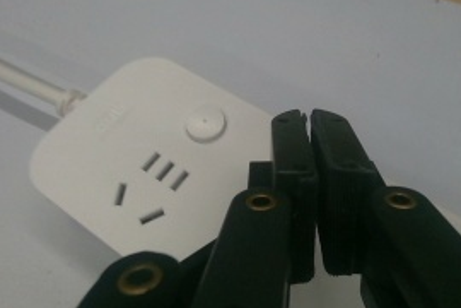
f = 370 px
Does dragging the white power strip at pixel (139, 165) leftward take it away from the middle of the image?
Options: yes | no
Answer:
yes
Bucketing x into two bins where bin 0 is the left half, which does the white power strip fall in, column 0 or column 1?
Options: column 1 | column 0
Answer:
column 0
